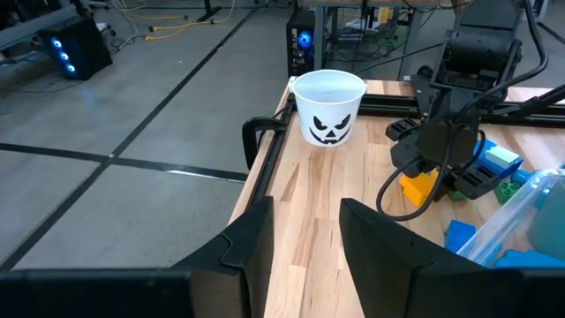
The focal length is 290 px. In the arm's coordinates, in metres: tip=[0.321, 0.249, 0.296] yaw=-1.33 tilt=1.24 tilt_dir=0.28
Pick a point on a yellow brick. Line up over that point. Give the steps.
Yellow brick: at (417, 185)
Where the gripper would land: below the image
Error right in the image ≈ 0.182 m
Error up in the image ≈ 0.275 m
Image right, in the arm's axes = (cos(yaw), sin(yaw)) = (cos(-1.33), sin(-1.33)) = (0.238, -0.971)
Image up, in the arm's axes = (-sin(yaw), cos(yaw)) = (0.971, 0.238)
Move = error right * image right + error up * image up = 0.182 * (0.238, -0.971) + 0.275 * (0.971, 0.238) = (0.310, -0.111) m
New position = tip + move = (0.321, 0.249) + (0.310, -0.111) = (0.631, 0.138) m
Distance to move = sqrt(0.310^2 + (-0.111)^2) = 0.329 m
Lined up to begin with (within 0.02 m)? 0.329 >= 0.02, so no
